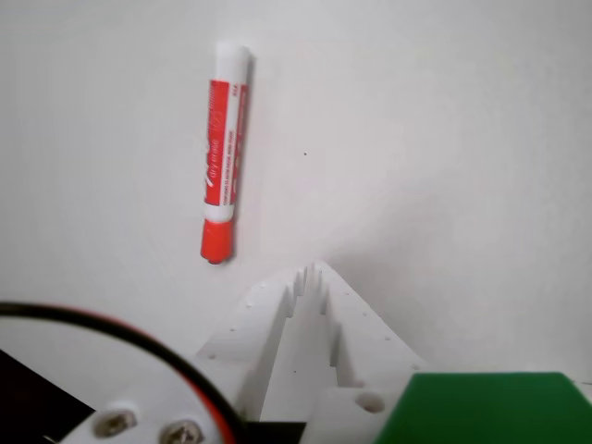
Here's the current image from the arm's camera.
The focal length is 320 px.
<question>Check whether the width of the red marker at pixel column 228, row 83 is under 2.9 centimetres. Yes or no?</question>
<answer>yes</answer>
